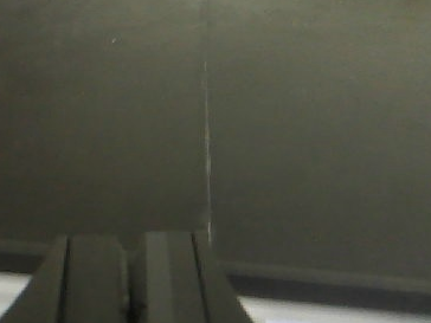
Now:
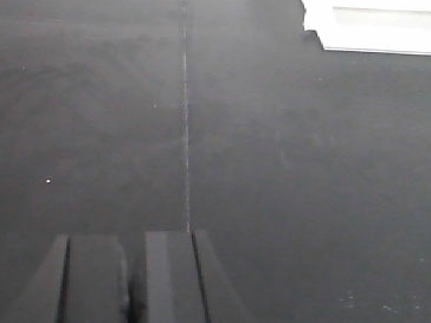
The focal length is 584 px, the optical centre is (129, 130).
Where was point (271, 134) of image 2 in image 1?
[263, 21]
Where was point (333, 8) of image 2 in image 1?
out of view
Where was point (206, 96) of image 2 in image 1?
[218, 2]
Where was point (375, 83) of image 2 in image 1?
out of view
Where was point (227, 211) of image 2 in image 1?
[230, 55]
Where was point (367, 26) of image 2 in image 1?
out of view
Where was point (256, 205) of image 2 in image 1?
[249, 53]
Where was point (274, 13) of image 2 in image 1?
out of view
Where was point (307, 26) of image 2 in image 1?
out of view
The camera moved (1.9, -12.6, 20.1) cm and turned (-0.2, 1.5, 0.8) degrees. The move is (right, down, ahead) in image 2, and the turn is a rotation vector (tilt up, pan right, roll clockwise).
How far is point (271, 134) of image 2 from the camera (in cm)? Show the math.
Same point in image 1: (263, 21)
Lens distortion: small
With the camera's turn undone = (263, 21) rotated by (0.2, -1.5, -0.8) degrees = (246, 18)
Disparity in y = 18 - 134 = -116 px
Pixels from centre = 18 - 130 = -112 px
Depth = (focal length × move down - pixels from centre × move ahead) / disparity = (584 × (-12.6) - (-112) × 20.1) / (-116) = (-7358.4 - (-2251.2)) / (-116) = -5107.2 / (-116) = 44.0 cm
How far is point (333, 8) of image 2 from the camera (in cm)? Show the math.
Same point in image 1: out of view, so can't triangulate
Depth by eye ≈ 54.8 cm
